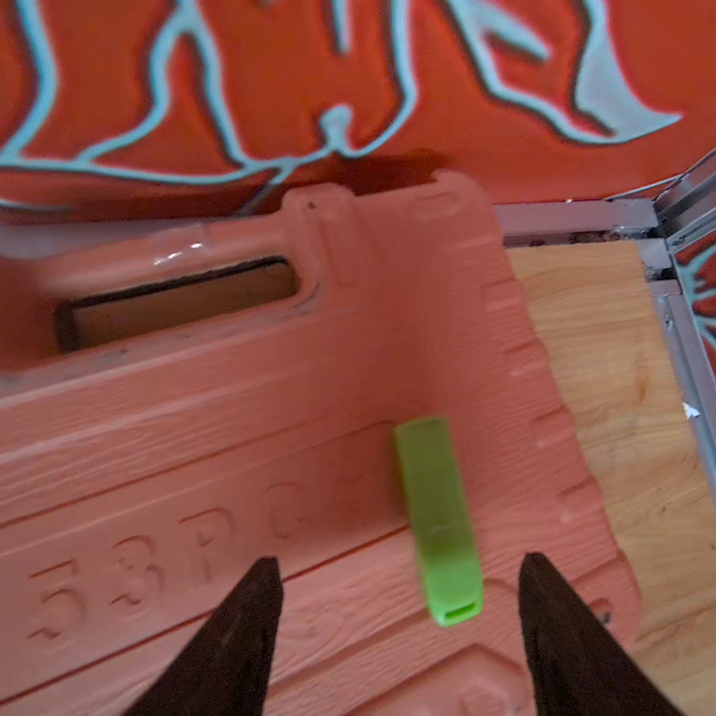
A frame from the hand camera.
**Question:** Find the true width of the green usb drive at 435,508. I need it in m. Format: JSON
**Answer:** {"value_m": 0.02}

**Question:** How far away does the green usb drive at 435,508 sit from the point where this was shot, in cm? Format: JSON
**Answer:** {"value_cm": 13}

